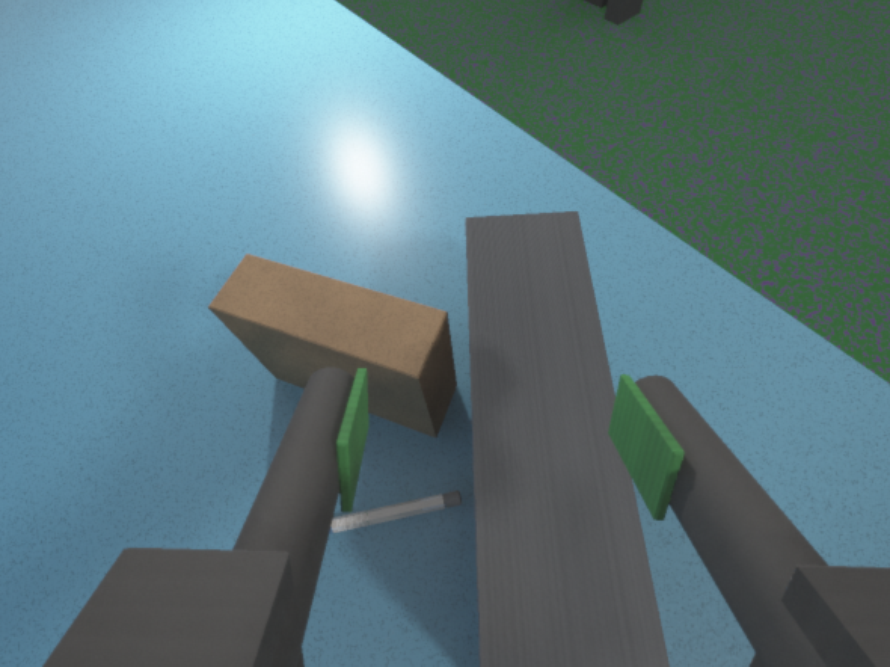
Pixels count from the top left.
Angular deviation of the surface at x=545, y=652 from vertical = 90 degrees
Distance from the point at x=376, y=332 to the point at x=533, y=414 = 0.084 m
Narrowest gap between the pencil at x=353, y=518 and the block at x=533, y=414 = 0.008 m
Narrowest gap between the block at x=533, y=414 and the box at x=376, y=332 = 0.010 m
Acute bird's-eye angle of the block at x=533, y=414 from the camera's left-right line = 90 degrees
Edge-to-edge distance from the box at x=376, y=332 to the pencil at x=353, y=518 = 0.033 m
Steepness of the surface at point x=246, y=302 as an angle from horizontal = 0 degrees
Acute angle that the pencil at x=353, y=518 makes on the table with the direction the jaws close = 12 degrees
